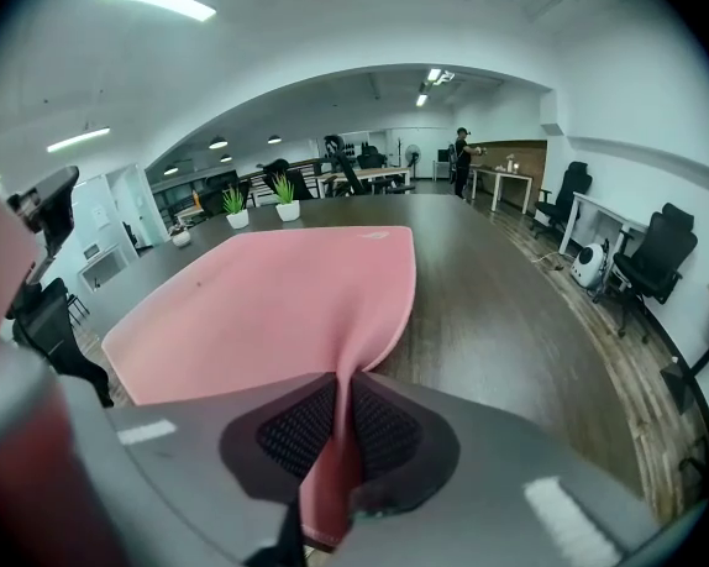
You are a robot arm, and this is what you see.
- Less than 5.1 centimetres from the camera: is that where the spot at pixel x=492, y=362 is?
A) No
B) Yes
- A)
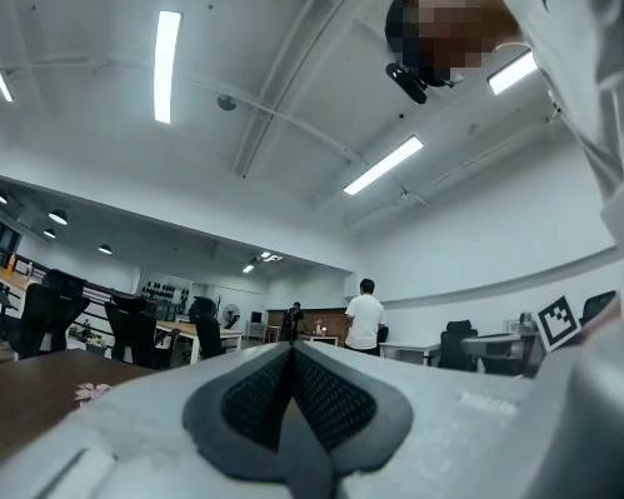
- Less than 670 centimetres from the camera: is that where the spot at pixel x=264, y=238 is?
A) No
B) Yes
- B)
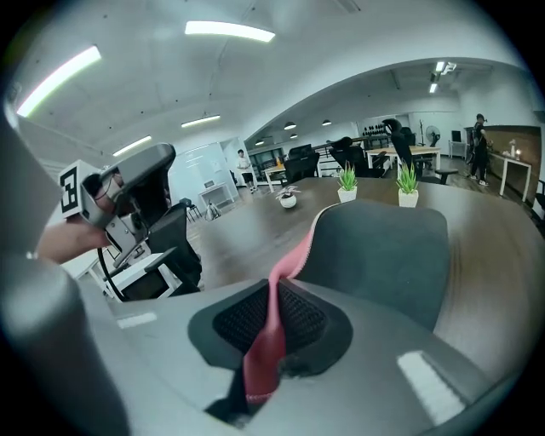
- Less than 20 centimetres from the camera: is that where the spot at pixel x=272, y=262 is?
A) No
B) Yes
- A)
